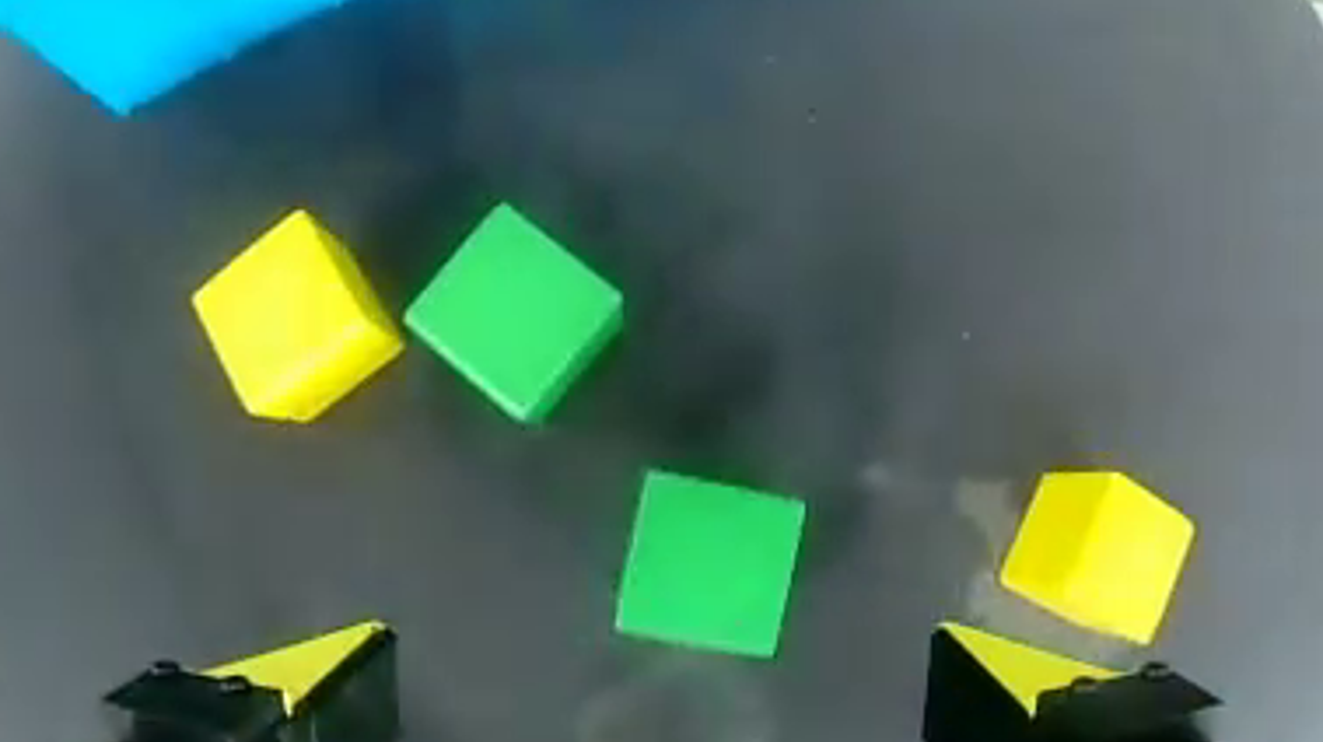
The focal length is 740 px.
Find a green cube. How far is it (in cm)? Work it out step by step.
Location: (708, 561)
Edges: (629, 551), (793, 584)
Apparent size = √((793 - 629)² + (584 - 551)²) = 167 px
Real size ≈ 2.9 cm
Depth = focal length × real size / apparent size = 740 × 2.9 / 167 = 12.9 cm
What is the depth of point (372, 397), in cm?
15.4
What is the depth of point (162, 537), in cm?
14.6
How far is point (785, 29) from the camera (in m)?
0.17
